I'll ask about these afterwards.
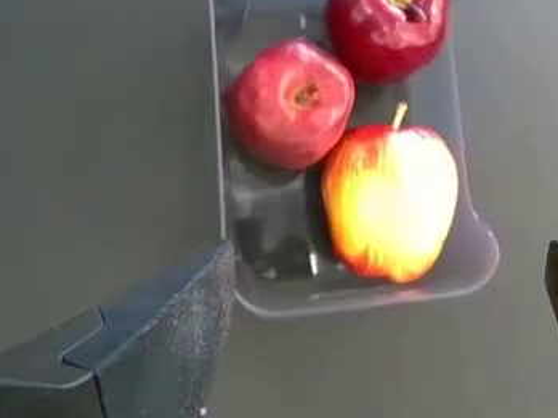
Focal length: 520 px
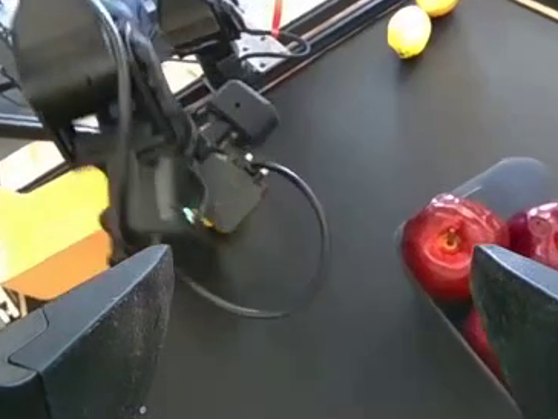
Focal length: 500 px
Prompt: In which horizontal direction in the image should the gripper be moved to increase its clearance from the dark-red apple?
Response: Left.

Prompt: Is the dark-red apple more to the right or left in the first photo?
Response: Right.

